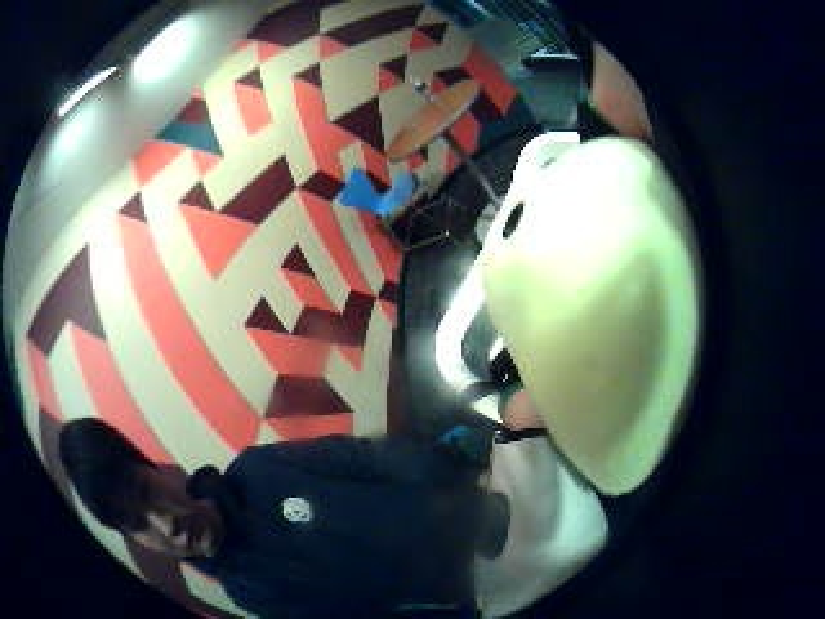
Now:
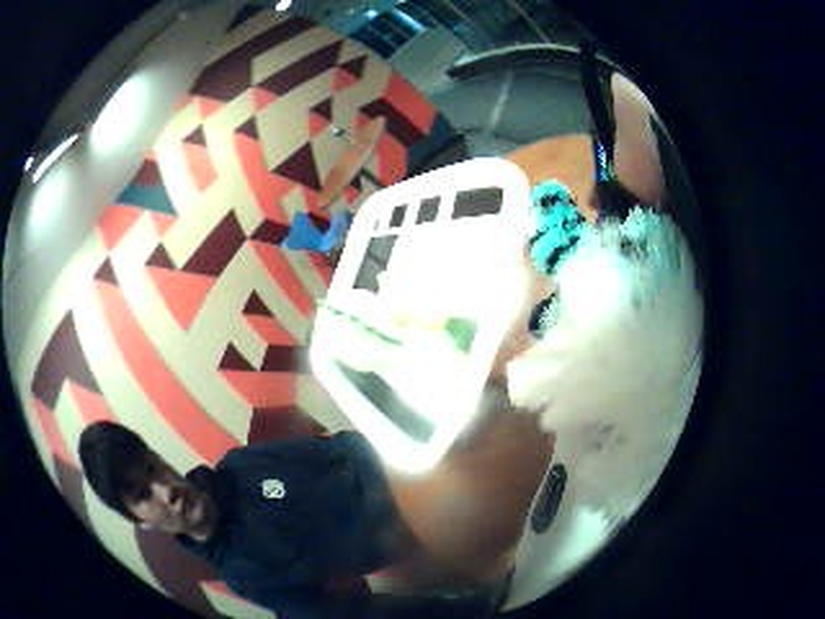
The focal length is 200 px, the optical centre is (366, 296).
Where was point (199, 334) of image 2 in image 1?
[229, 284]
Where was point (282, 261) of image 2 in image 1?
[331, 218]
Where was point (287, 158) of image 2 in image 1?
[350, 111]
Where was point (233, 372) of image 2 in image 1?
[260, 332]
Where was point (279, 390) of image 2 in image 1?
[309, 359]
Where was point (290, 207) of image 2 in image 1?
[346, 163]
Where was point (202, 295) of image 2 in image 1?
[238, 242]
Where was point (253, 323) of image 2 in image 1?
[291, 281]
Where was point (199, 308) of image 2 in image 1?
[233, 256]
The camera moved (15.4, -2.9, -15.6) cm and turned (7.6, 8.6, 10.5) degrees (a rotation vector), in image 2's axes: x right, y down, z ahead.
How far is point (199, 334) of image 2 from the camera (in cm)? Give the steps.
Same point in image 1: (229, 284)
Lens distortion: too large to triangulate
Depth: about 104.2 cm
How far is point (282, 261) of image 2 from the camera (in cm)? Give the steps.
Same point in image 1: (331, 218)
Lens distortion: small
Without the rotation = (331, 218) rotated by (-7.6, -8.6, -10.5) degrees = (290, 255)
Shift in x = 290 - 282 = 8 px, too small to triangulate
Depth: about 186.4 cm
